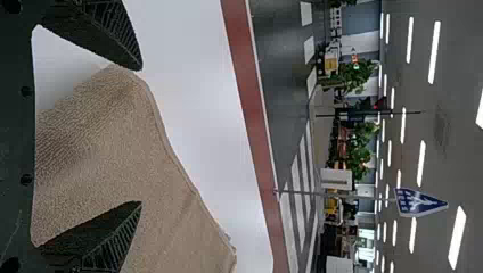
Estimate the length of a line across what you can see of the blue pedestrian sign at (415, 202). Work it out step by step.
True size ≈ 53.2 cm
Opposite edges: (398, 202), (447, 202)
Size in the image = 447 - 398 = 49 px
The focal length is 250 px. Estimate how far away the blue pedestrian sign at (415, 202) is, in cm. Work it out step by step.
Depth = focal length · true size / size in the image = 250 · 53.2 / 49 = 271.4 cm
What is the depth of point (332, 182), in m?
7.390
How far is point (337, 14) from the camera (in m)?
11.139
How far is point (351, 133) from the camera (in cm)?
1083.5
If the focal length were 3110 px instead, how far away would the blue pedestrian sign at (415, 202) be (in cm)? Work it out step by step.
Depth = focal length · true size / size in the image = 3110 · 53.2 / 49 = 3376.6 cm
